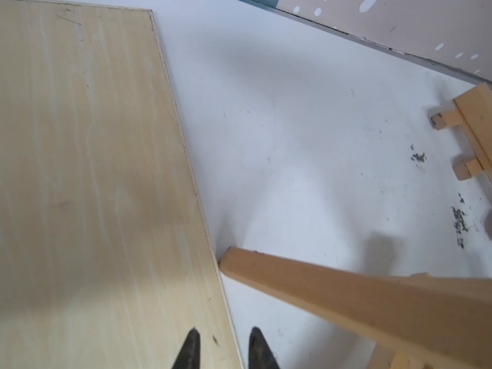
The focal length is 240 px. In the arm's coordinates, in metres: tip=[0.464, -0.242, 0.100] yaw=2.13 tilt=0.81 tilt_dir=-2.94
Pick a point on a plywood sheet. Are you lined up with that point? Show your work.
Plywood sheet: pixel (55, 282)
Where the gripper would land, going straight down: (183, 311)
Error right in the image: about -0.081 m
Error up in the image: about 0.019 m
Image right, in the arm's axes = (cos(yaw), sin(yaw)) = (cos(2.13), sin(2.13)) = (-0.531, 0.848)
Image up, in the arm's axes = (-sin(yaw), cos(yaw)) = (-0.848, -0.531)
Move = error right * image right + error up * image up = -0.081 * (-0.531, 0.848) + 0.019 * (-0.848, -0.531) = (0.027, -0.079) m
New position = tip + move = (0.464, -0.242) + (0.027, -0.079) = (0.491, -0.321) m
Length of the move = sqrt(0.027^2 + (-0.079)^2) = 0.083 m
Lined up (within 0.02 m)? 0.083 >= 0.02, so no
